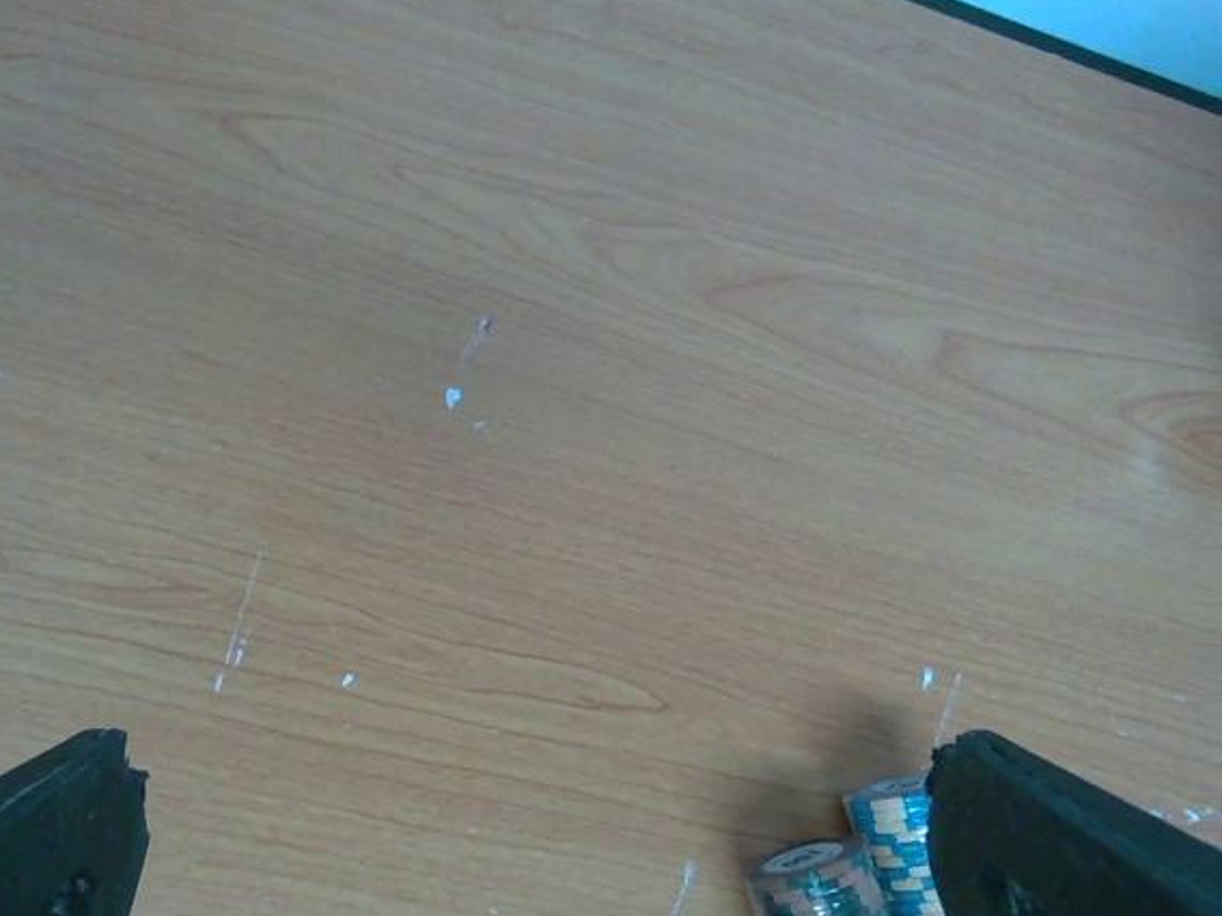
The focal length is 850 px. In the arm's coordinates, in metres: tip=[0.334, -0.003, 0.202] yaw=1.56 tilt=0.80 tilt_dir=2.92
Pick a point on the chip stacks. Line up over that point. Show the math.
Chip stacks: pixel (854, 914)
Spot straight below the gripper: (415, 781)
Offset right in the picture ≈ 0.126 m
Offset up in the picture ≈ -0.037 m
Picture right, in the arm's axes = (cos(yaw), sin(yaw)) = (cos(1.56), sin(1.56)) = (0.011, 1.000)
Picture up, in the arm's axes = (-sin(yaw), cos(yaw)) = (-1.000, 0.011)
Move = offset right × picture right + offset up × picture up = 0.126 × (0.011, 1.000) + (-0.037) × (-1.000, 0.011) = (0.038, 0.126) m
New position = tip + move = (0.334, -0.003) + (0.038, 0.126) = (0.372, 0.123) m
Length of the move = √(0.038² + 0.126²) = 0.132 m
Lined up to begin with (within 0.02 m)? 0.132 ≥ 0.02, so no
